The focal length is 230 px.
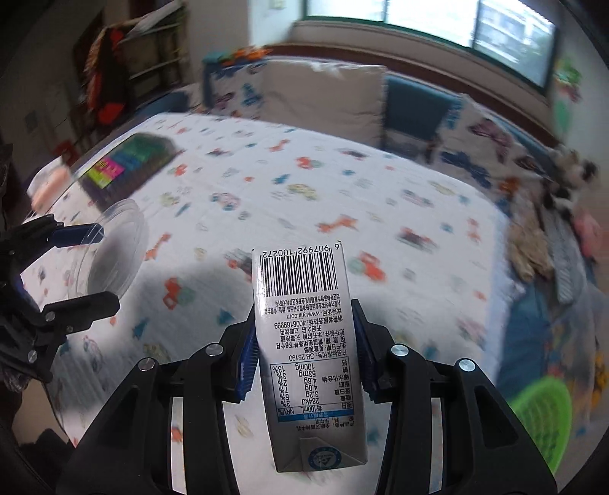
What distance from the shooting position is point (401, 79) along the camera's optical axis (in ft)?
2.713

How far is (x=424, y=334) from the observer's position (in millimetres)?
208

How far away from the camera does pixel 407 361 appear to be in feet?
0.219

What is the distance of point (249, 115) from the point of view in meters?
1.068

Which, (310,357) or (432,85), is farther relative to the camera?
(432,85)

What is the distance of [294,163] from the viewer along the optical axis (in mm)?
379

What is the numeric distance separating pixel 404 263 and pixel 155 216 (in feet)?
1.168

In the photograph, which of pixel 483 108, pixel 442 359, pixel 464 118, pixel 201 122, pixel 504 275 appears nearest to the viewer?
pixel 442 359

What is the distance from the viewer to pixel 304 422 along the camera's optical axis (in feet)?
0.238

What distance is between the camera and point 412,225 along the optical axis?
0.298 m

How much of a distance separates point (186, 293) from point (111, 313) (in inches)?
5.24

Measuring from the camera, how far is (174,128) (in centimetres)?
51.0

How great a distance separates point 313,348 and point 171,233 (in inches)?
10.96

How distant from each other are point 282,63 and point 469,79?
1.238m

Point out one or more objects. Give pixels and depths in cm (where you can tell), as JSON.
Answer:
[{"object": "green basket", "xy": [540, 415]}, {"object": "bed", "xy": [266, 190], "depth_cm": 33.5}, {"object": "milk carton", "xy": [304, 342], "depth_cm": 8.5}]

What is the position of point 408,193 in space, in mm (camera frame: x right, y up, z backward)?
(163, 83, -341)

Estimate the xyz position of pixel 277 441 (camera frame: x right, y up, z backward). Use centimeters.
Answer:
(-1.2, -7.8, -6.9)

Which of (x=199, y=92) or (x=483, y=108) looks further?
(x=199, y=92)
